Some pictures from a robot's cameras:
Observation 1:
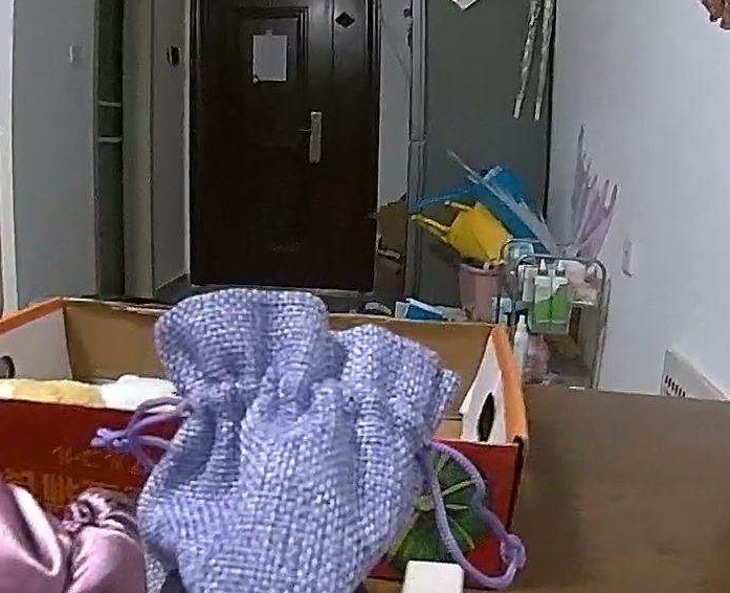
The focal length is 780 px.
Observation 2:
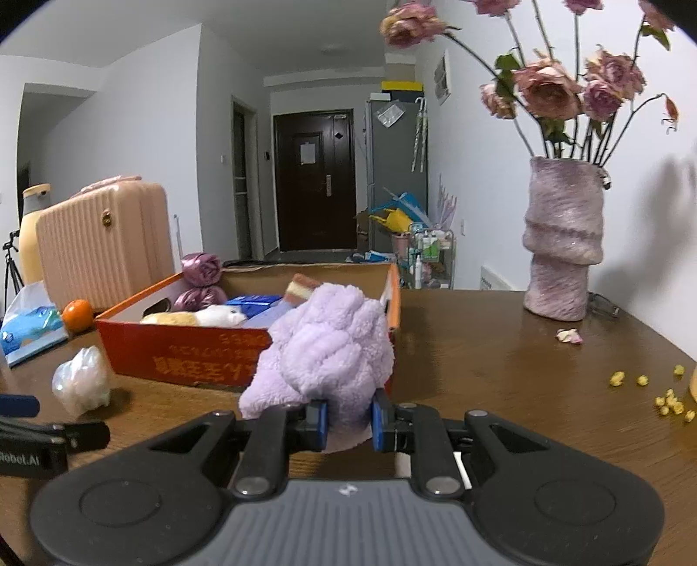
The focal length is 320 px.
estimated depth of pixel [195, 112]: 2.10 m
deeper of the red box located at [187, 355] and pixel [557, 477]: the red box located at [187, 355]
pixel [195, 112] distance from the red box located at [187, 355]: 2.77 m
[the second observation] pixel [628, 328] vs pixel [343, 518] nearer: pixel [343, 518]
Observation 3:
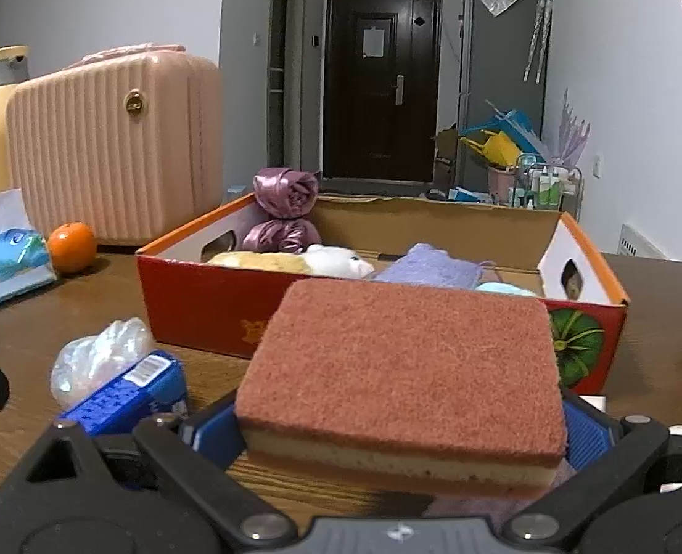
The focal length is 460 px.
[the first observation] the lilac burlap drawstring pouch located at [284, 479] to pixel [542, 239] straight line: 2.22 m
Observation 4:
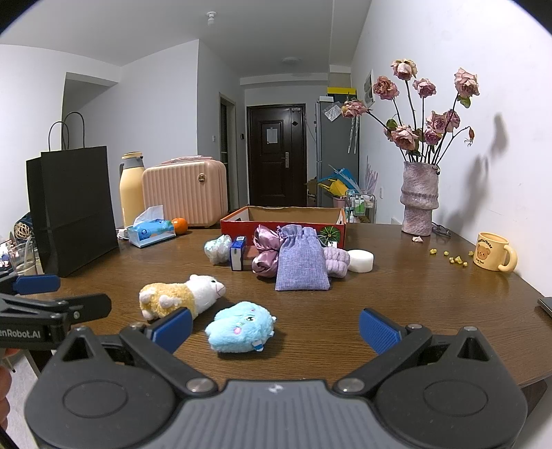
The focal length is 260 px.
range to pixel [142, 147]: 2.86 m
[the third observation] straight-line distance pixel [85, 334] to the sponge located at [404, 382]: 0.32 m
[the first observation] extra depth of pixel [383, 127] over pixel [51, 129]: 1.73 m
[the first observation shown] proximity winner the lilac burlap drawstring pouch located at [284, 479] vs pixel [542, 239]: the lilac burlap drawstring pouch located at [284, 479]
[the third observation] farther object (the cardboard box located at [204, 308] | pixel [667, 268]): pixel [667, 268]
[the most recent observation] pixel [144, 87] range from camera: 2.58 m
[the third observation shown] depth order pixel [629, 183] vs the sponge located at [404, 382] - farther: pixel [629, 183]
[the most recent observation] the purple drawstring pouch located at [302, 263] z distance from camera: 0.45 m
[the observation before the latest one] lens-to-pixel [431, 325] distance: 0.14 m
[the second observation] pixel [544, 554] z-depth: 0.03 m
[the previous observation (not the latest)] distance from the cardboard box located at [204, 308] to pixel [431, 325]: 0.20 m
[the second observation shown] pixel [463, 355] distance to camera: 0.34 m
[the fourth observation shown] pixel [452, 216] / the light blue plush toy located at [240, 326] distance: 0.92 m
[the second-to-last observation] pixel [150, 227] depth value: 0.49 m
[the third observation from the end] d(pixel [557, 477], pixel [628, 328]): 0.51 m
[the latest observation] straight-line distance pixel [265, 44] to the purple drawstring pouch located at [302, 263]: 3.61 m
